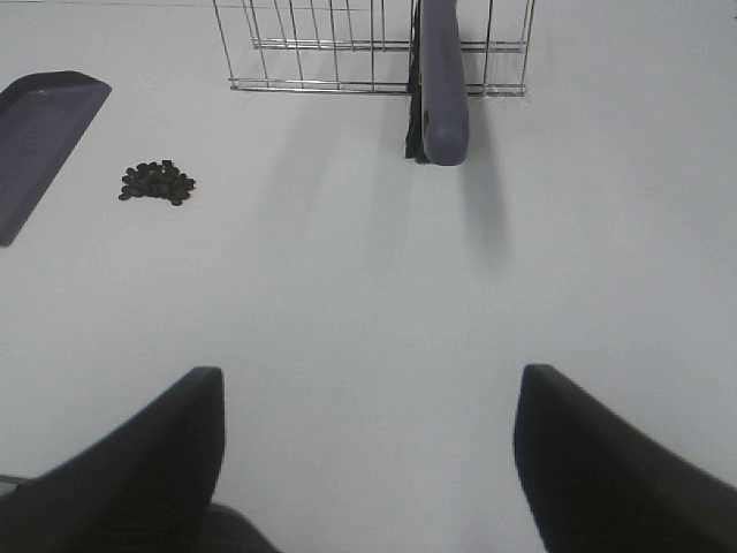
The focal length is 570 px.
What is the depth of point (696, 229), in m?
0.447
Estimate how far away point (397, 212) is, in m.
0.476
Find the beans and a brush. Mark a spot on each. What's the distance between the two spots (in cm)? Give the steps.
Beans: at (158, 182), depth ≈ 51.0 cm
Brush: at (442, 85), depth ≈ 34.8 cm
Gap in the image plane ≈ 23.3 cm
Depth gap = 51.0 − 34.8 = 16.2 cm
Distance = √(gap in the image plane² + depth gap²) = √(23.3² + 16.2²) = 28.4 cm
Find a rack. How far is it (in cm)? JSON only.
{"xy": [323, 52], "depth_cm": 63.5}
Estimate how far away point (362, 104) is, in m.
0.574
